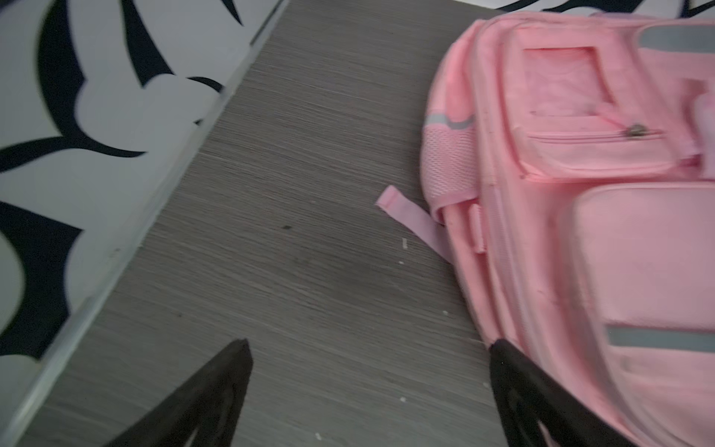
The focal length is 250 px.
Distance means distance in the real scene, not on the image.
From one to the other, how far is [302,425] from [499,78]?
32.0 cm

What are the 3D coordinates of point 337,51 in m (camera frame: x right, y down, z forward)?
(-0.035, -0.217, 0.351)

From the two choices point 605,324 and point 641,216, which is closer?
point 605,324

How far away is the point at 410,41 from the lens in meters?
0.358

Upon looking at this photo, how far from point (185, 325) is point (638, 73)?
446mm

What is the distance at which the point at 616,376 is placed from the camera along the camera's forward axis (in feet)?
0.450

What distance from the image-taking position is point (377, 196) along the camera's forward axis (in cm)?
26.0

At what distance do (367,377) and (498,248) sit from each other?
0.138 metres

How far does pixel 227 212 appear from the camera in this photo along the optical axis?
258mm

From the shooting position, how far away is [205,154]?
0.289 m

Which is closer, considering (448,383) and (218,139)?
(448,383)

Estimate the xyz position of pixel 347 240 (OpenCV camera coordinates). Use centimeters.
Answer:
(-1.5, 2.1, 24.2)

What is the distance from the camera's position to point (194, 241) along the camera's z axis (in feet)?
0.813

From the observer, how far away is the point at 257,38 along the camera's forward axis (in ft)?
1.198

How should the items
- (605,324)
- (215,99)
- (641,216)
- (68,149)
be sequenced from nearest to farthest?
(605,324) → (641,216) → (68,149) → (215,99)

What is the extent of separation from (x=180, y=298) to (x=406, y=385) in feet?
0.689

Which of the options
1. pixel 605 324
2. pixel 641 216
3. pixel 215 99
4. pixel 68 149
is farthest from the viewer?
pixel 215 99

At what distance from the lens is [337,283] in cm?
22.7

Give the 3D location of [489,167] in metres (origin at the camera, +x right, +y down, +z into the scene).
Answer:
(0.100, -0.036, 0.196)

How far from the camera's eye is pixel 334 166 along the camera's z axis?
0.275 metres

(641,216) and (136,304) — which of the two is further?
(136,304)

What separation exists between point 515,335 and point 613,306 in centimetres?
5.6

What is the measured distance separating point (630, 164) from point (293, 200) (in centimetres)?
28.1
